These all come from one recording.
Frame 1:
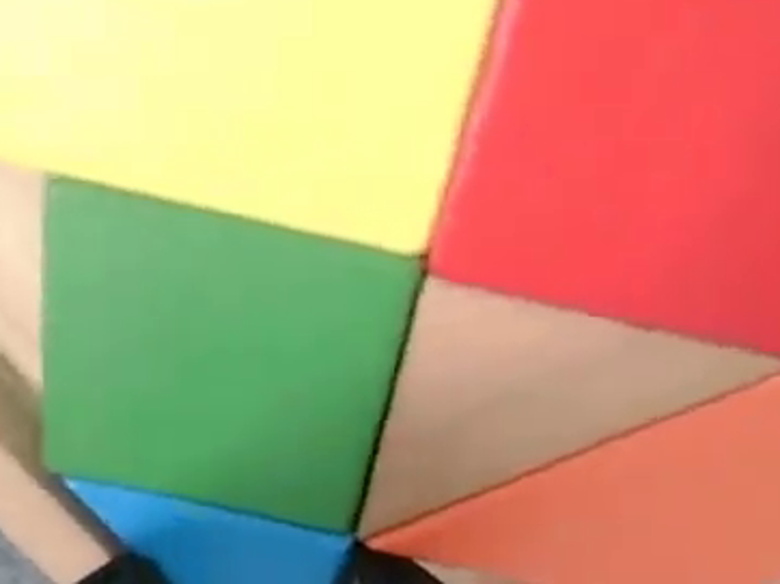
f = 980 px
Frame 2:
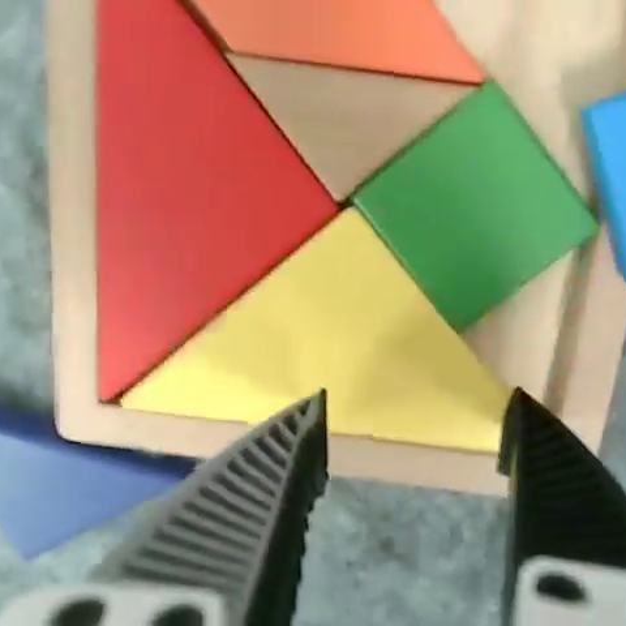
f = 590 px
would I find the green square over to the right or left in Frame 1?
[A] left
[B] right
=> [A] left
